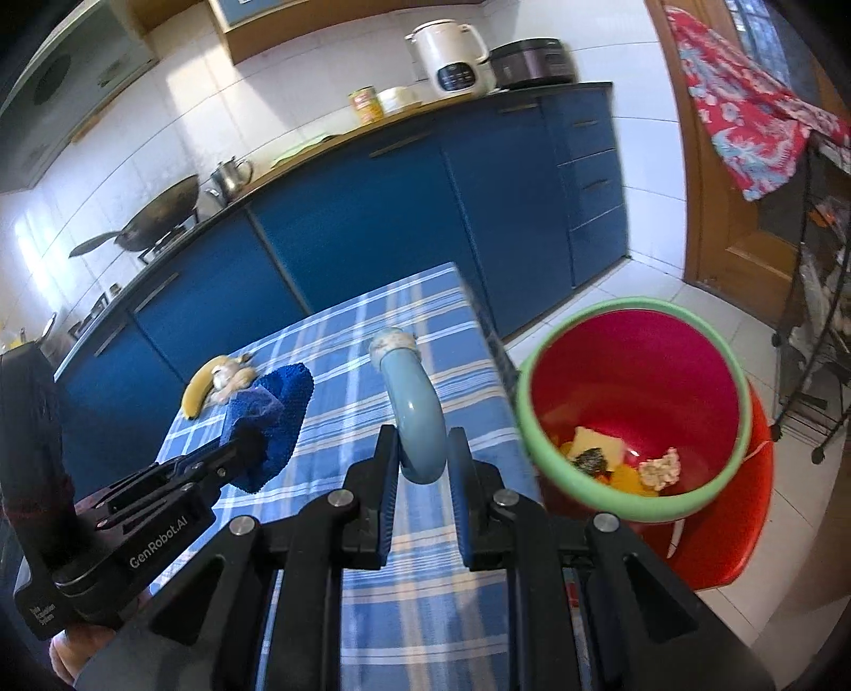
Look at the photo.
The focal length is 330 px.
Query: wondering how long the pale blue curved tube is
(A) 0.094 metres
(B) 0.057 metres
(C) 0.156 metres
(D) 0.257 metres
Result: (B)
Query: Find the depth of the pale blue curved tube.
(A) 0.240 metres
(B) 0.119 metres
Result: (B)
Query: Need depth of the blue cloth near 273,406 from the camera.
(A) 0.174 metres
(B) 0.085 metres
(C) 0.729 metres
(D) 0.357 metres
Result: (A)
